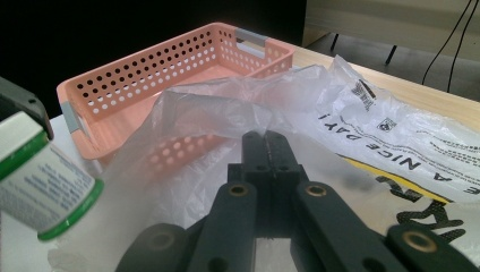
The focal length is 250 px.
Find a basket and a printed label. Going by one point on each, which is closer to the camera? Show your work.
Basket: at (106, 98), depth ≈ 40.4 cm
Printed label: at (45, 189), depth ≈ 11.6 cm
Compare the depths: 11.6 < 40.4
Closer: printed label
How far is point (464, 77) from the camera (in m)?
1.398
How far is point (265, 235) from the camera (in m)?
0.079
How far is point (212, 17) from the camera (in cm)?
100.1
